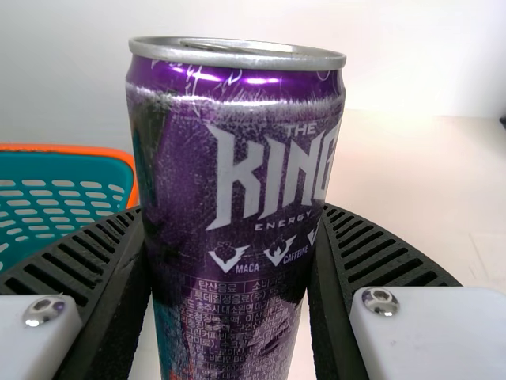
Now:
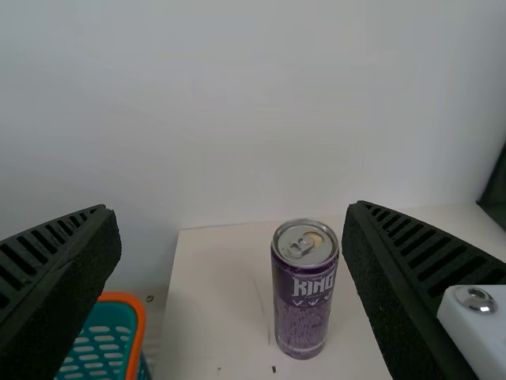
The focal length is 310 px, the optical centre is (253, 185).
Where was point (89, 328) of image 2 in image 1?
[81, 183]
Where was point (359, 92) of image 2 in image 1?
out of view
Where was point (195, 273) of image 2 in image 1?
hidden
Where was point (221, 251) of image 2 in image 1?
hidden
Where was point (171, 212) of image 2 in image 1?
hidden
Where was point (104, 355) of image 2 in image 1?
[96, 212]
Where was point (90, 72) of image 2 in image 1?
out of view
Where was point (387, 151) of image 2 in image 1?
[428, 46]
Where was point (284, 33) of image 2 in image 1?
out of view
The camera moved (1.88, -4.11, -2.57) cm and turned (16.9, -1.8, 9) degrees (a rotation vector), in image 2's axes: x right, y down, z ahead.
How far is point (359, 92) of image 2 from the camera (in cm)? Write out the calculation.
Match in image 1: out of view, so can't triangulate
Estimated depth ≈ 38.9 cm
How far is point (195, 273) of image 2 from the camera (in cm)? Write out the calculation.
Match in image 1: hidden, so can't triangulate
Estimated depth ≈ 42.5 cm
